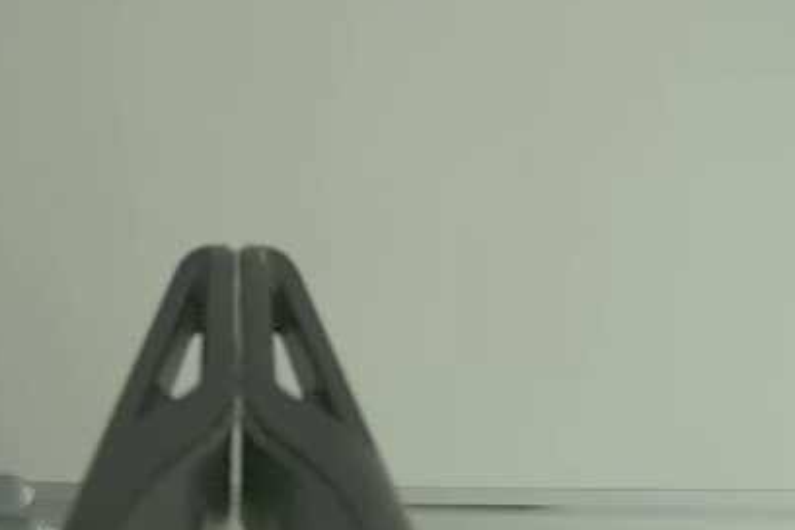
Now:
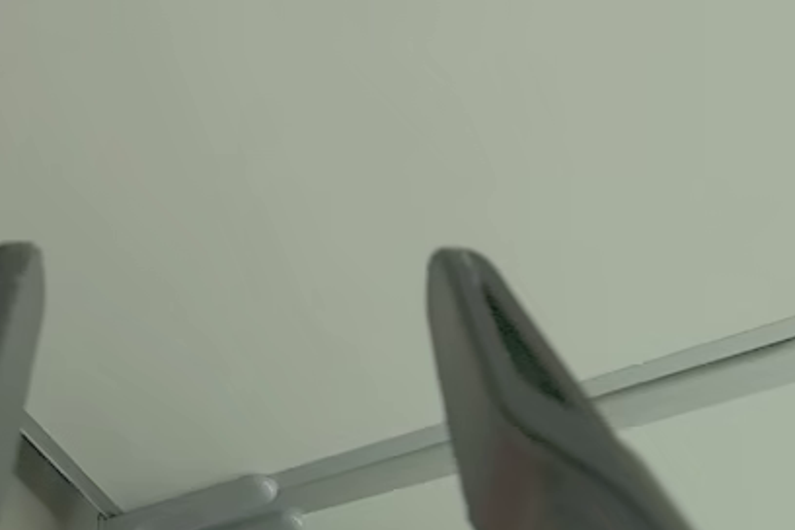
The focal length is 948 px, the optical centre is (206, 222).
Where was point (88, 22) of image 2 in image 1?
[27, 11]
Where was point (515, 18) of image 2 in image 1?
[410, 160]
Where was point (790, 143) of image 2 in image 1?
[590, 347]
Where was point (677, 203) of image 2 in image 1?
[480, 364]
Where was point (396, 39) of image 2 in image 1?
[302, 138]
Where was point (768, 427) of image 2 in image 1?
out of view
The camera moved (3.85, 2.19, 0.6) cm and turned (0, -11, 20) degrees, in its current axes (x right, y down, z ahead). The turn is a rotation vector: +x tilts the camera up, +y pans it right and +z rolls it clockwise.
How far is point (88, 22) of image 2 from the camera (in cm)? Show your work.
Same point in image 1: (27, 11)
Lens distortion: small
Without the rotation = (27, 11) rotated by (0, 11, -20) degrees = (148, 57)
Shift in x = 148 − 88 = 60 px
Pixels from centre = 148 − 206 = -58 px
Depth = (focal length × move right − pixels from centre × move ahead) / shift = (948 × 3.85 − (-58) × 0.6) / 60 = (3649.8 − (-34.8)) / 60 = 3684.6 / 60 = 61.4 cm
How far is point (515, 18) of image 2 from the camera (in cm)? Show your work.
Same point in image 1: (410, 160)
Lens distortion: small
Without the rotation = (410, 160) rotated by (0, 11, -20) degrees = (571, 54)
Shift in x = 571 − 515 = 56 px
Pixels from centre = 571 − 206 = 365 px
Depth = (focal length × move right − pixels from centre × move ahead) / shift = (948 × 3.85 − 365 × 0.6) / 56 = (3649.8 − 219) / 56 = 3430.8 / 56 = 61.3 cm
